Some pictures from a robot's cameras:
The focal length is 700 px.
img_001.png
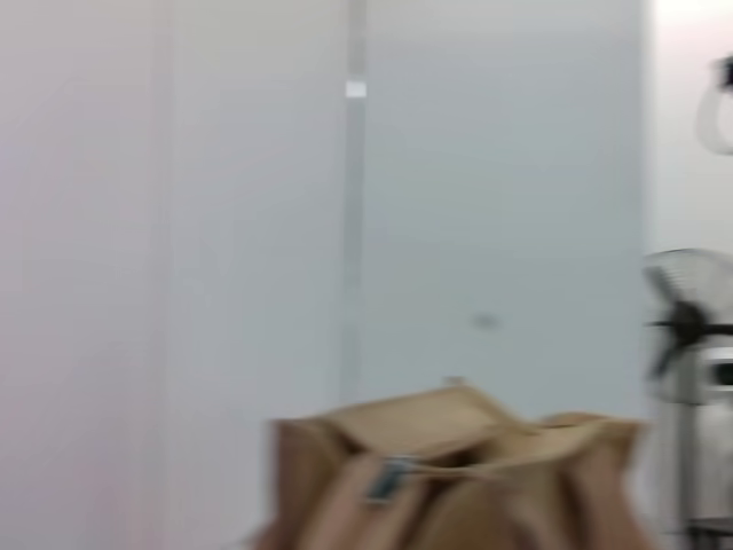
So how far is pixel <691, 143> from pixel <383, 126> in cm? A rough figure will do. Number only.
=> 173
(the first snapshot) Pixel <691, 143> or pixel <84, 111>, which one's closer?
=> pixel <84, 111>
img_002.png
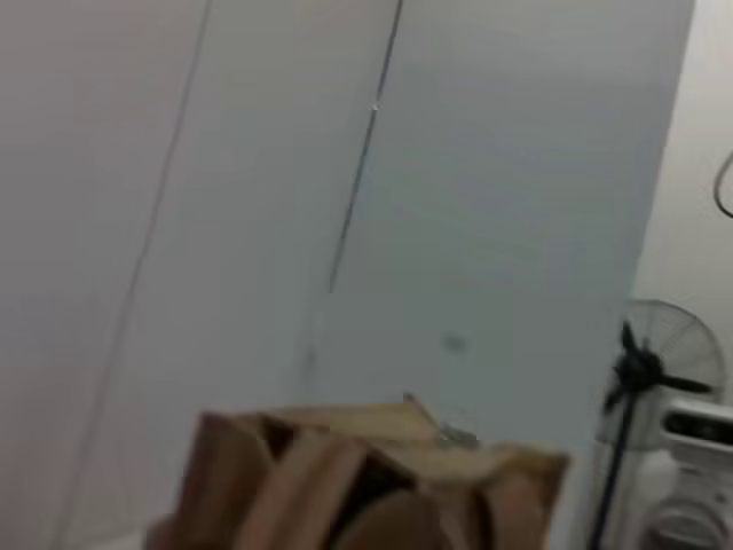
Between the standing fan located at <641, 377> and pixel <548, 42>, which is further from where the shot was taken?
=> standing fan located at <641, 377>
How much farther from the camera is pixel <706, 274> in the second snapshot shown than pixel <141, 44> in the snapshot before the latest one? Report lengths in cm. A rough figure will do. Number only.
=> 169
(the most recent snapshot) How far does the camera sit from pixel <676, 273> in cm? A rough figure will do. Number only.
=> 239
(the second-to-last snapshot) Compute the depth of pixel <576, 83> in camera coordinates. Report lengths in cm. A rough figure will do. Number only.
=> 92
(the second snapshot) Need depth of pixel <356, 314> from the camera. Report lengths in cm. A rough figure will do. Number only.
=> 102
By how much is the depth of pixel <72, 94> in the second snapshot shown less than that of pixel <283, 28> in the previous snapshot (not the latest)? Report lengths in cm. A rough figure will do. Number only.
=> 37
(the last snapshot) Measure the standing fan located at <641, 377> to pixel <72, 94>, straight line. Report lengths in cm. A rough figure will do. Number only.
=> 233
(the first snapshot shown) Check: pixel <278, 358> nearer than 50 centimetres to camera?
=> no
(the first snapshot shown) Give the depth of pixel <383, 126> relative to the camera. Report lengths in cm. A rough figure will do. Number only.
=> 102
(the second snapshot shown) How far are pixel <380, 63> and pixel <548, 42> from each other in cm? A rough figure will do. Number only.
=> 24
